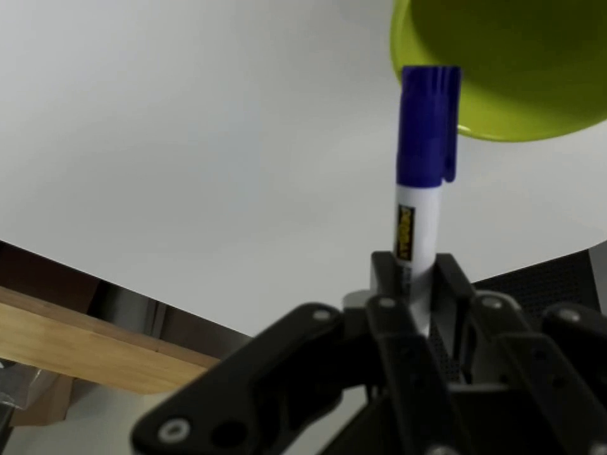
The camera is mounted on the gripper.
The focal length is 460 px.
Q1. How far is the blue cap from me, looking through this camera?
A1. 13.8cm

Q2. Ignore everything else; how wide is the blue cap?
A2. 1.8cm

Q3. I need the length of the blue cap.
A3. 3.6cm

